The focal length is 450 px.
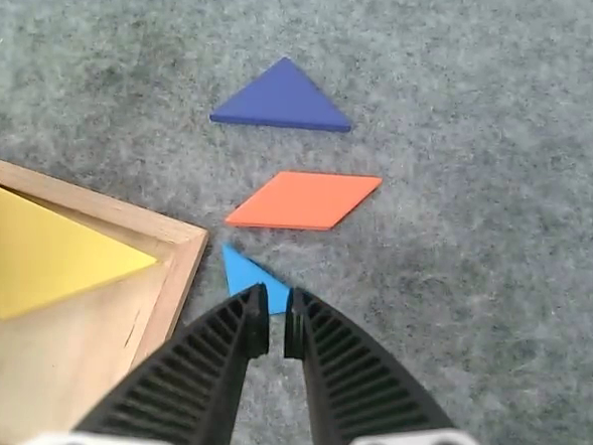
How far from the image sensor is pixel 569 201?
0.221 m

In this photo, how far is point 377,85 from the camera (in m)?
0.233

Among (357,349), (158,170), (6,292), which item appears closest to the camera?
(357,349)

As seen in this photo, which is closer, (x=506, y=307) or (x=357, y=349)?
(x=357, y=349)

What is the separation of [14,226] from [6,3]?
123 millimetres

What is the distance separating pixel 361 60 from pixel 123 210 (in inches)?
5.50

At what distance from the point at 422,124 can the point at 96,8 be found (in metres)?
0.176

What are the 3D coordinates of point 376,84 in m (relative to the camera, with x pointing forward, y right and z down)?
(0.233, 0.041, -0.071)

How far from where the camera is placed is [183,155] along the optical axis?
0.717 feet

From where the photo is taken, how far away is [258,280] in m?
0.197

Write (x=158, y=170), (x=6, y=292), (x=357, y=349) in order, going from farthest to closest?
(x=158, y=170) → (x=6, y=292) → (x=357, y=349)

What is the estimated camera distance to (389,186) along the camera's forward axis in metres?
0.220

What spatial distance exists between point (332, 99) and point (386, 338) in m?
0.120

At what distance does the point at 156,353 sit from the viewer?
9.7 cm

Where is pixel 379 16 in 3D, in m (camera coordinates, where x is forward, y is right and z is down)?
(0.243, 0.044, -0.110)

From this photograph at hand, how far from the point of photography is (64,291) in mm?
191

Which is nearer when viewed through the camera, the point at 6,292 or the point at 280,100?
the point at 6,292

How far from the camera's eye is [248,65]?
232 millimetres

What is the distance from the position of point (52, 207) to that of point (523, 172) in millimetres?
221

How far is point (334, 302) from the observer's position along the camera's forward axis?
205 mm

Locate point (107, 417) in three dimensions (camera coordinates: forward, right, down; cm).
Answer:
(8.0, -3.3, 3.4)

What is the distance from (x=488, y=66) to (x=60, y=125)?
217 mm

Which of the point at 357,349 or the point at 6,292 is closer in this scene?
the point at 357,349
